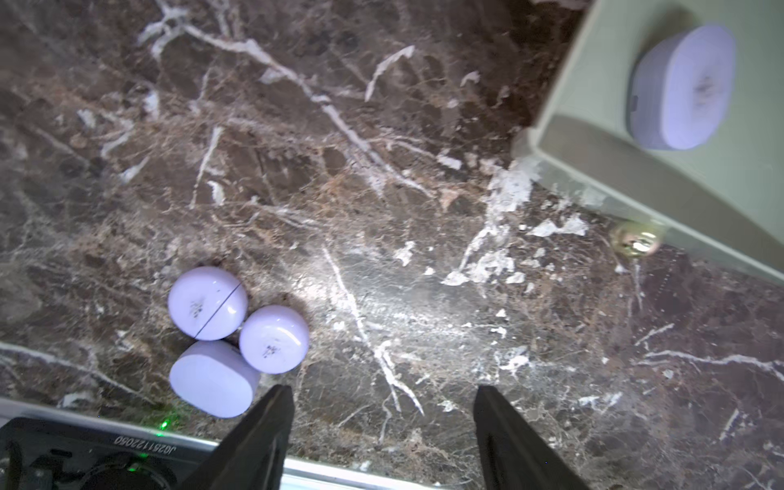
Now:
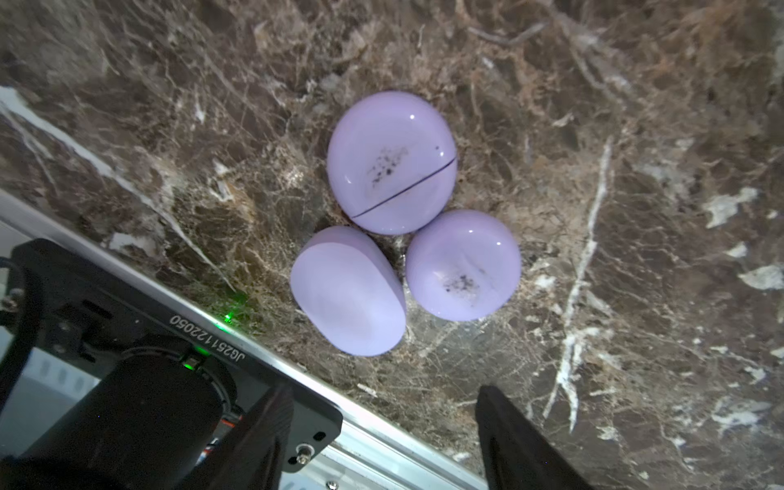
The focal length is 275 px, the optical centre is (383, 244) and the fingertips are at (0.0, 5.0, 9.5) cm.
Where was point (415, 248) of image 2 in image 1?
[241, 339]
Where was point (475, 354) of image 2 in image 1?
[327, 385]
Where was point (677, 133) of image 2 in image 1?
[353, 231]
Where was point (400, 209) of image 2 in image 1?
[216, 325]
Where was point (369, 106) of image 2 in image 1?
[181, 280]
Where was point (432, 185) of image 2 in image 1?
[225, 308]
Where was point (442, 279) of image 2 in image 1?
[259, 352]
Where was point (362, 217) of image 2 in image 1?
[199, 335]
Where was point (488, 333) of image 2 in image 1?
[326, 369]
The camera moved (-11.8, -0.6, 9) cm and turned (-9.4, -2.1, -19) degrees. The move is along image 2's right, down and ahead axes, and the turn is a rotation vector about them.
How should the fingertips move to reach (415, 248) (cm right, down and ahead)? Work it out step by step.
In image 1: (241, 339)
Lens distortion: small
Corrected for the turn = (241, 339) rotated by (9.4, 2.1, 19) degrees = (242, 244)
Shift in x = 242 - 415 = -173 px
Pixels from centre = 242 - 383 = -141 px
Depth = (focal length · move right - pixels from centre · move ahead) / shift = (275 · (-11.8) - (-141) · 9) / (-173) = (-3245 - (-1269)) / (-173) = -1976 / (-173) = 11.4 cm
Right of the camera = (x - centre x) · depth / focal length = (415 - 383) · 11.4 / 275 = 1.3 cm
Down from the camera = (y - centre y) · depth / focal length = (248 - 244) · 11.4 / 275 = 0.2 cm
From the fingertips = (right, down, depth) - fingertips = (1.3, 0.2, 11.4) - (0.0, 5.0, 9.5) = (1.3, -4.8, 1.9) cm
Between the fingers? no
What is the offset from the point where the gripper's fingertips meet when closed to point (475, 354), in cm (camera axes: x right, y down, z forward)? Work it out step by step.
In image 1: (327, 385)
Lens distortion: small
Corrected for the turn = (327, 385) rotated by (9.4, 2.1, 19) degrees = (308, 310)
Shift in x = 308 - 475 = -167 px
Pixels from centre = 308 - 383 = -75 px
Depth = (focal length · move right - pixels from centre · move ahead) / shift = (275 · (-11.8) - (-75) · 9) / (-167) = (-3245 - (-675)) / (-167) = -2570 / (-167) = 15.4 cm
Right of the camera ≈ 5.2 cm
Down from the camera ≈ 5.7 cm
From the fingertips = (right, down, depth) - fingertips = (5.2, 5.7, 15.4) - (0.0, 5.0, 9.5) = (5.2, 0.7, 5.9) cm
Between the fingers? no
